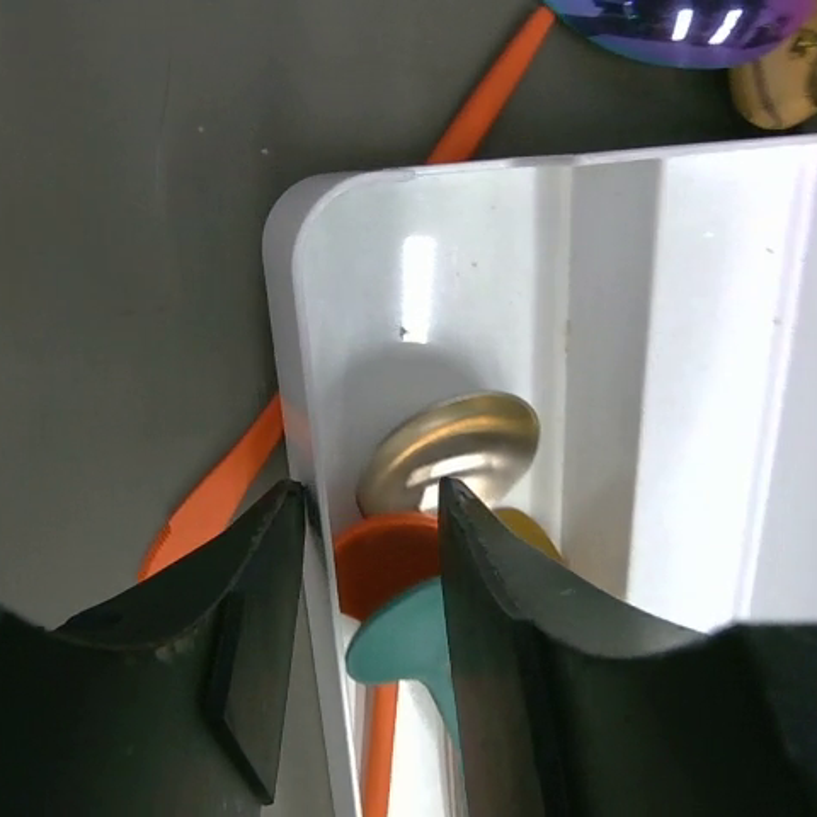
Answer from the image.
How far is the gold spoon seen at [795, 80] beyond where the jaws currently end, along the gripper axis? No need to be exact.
About 9 cm, forward only.

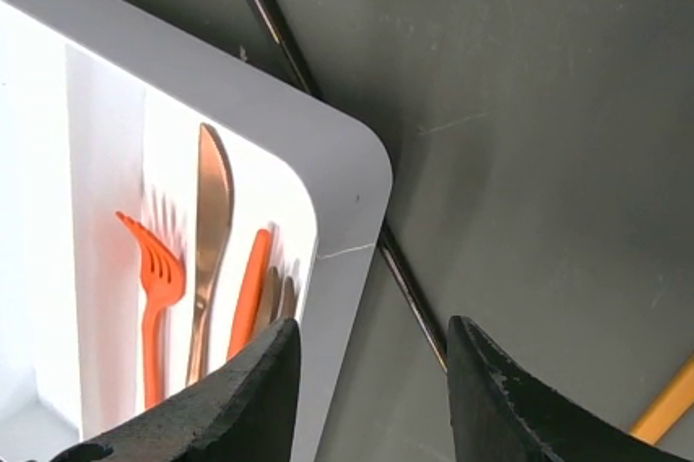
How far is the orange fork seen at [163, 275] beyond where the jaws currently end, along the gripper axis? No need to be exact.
About 7 cm, forward only.

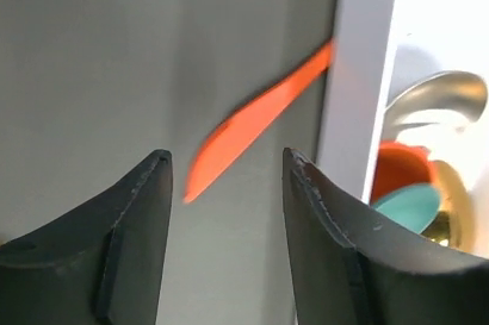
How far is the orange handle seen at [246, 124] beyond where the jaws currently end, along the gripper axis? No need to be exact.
About 3 cm, forward only.

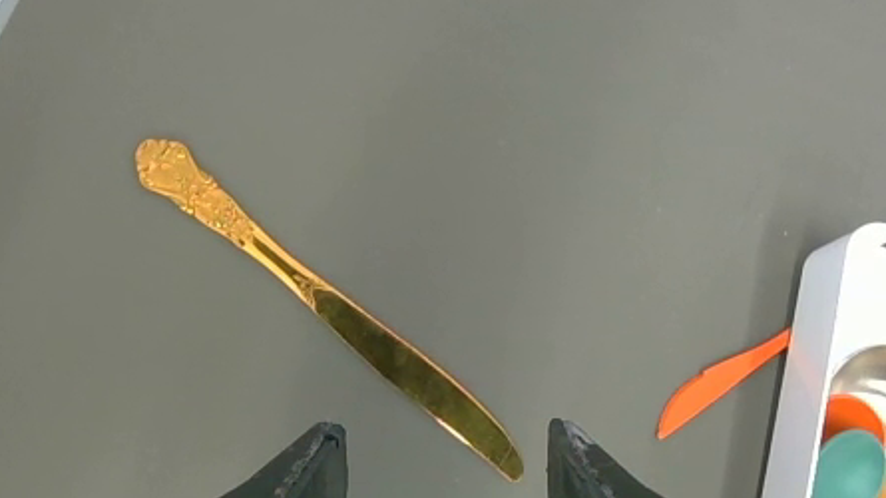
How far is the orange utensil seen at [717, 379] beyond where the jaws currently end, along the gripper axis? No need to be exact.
About 14 cm, forward only.

